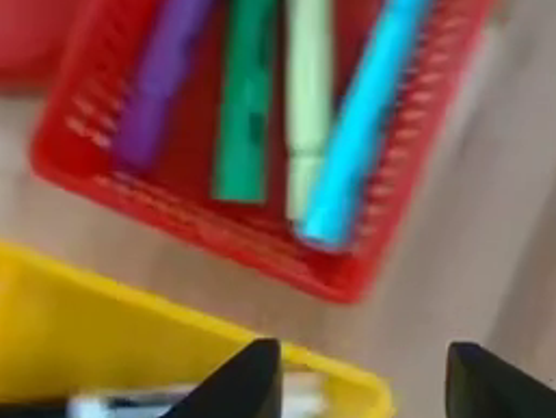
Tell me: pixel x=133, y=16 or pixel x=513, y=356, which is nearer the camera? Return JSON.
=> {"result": "pixel x=133, y=16"}
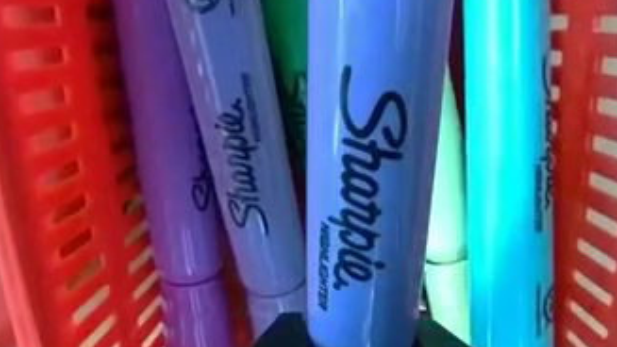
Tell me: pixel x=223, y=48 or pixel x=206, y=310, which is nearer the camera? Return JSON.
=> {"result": "pixel x=223, y=48"}
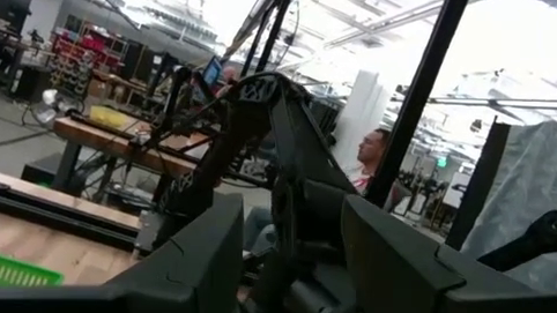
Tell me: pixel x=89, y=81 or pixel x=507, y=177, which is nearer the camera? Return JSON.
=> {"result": "pixel x=507, y=177"}
